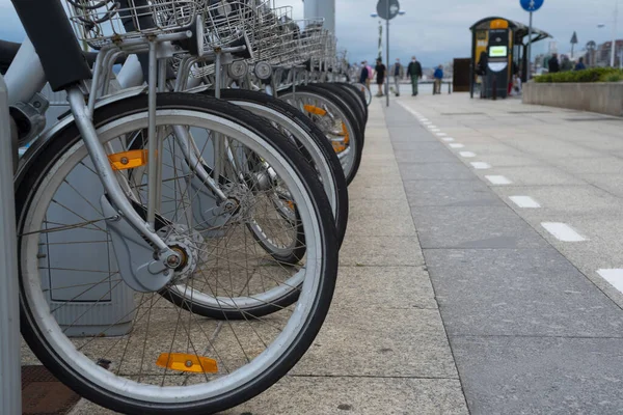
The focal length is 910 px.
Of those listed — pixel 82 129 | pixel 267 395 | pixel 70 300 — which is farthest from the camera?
pixel 70 300

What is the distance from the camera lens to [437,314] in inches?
145

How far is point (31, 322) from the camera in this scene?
2393 mm

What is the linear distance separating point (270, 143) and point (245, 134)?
71 mm

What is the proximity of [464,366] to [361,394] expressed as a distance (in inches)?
17.7

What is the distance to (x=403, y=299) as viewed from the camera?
394 cm

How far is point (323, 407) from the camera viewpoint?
2701 millimetres

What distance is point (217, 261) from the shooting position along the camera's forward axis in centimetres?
284

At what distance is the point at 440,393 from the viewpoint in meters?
2.80

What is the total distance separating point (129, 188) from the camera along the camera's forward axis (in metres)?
2.55

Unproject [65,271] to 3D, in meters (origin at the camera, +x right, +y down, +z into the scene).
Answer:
(-0.91, 0.24, 3.37)

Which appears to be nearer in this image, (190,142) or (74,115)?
(74,115)

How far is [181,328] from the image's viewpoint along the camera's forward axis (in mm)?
3471

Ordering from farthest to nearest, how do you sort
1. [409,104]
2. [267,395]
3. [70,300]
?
[409,104]
[70,300]
[267,395]

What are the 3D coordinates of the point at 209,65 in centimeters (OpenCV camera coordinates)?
(-43, -59, 380)

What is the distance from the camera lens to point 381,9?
20641mm

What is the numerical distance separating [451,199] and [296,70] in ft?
5.16

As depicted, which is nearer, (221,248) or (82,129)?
(82,129)

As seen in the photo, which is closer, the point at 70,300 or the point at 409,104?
the point at 70,300

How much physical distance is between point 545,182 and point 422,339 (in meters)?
4.84

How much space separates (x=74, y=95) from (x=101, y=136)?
0.13m

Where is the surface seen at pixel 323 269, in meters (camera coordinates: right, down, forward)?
(0.03, 0.17, 2.43)

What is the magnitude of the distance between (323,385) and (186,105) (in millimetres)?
1026
